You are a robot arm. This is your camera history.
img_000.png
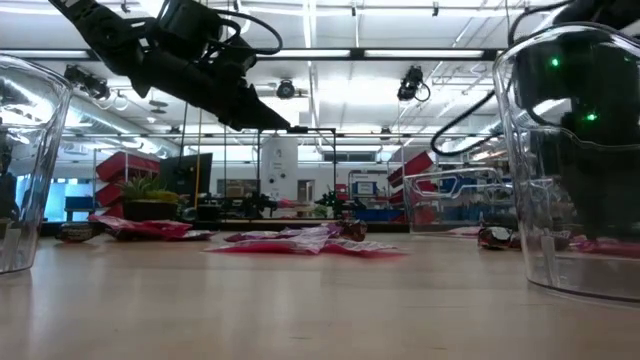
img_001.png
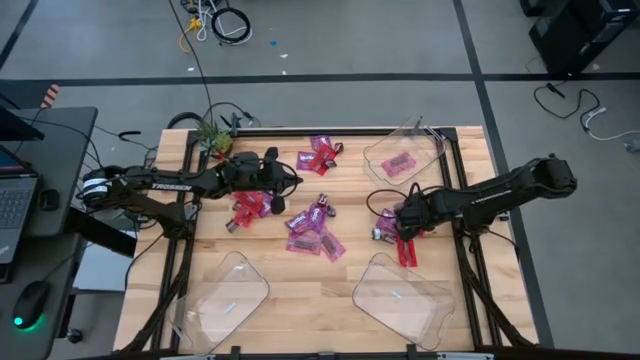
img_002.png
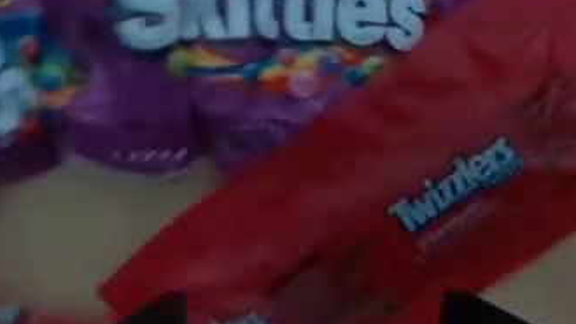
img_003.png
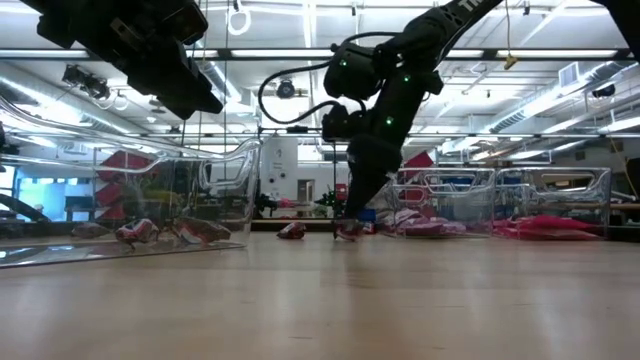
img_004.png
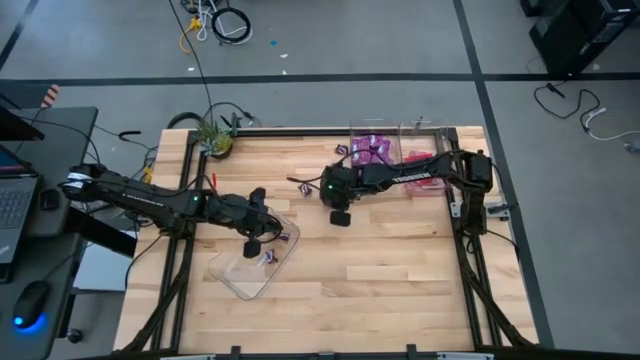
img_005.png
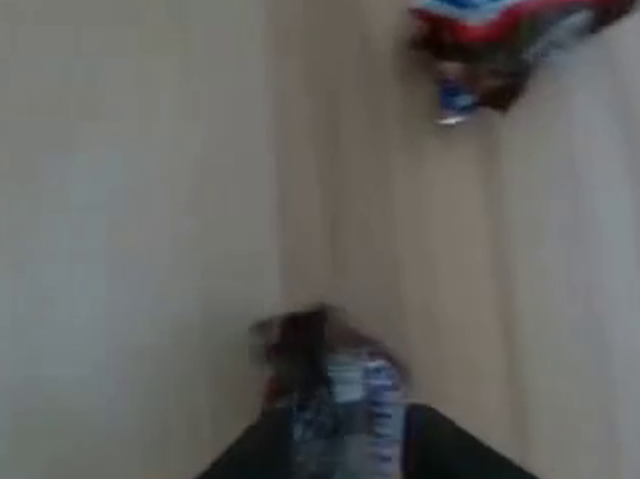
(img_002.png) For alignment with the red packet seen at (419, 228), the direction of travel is right.
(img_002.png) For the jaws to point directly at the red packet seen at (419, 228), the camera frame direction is up.
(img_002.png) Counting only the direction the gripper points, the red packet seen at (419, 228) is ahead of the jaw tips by 6 millimetres.
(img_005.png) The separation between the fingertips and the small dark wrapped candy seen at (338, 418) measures 10 millimetres.
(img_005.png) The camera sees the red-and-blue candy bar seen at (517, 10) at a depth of 129 millimetres.
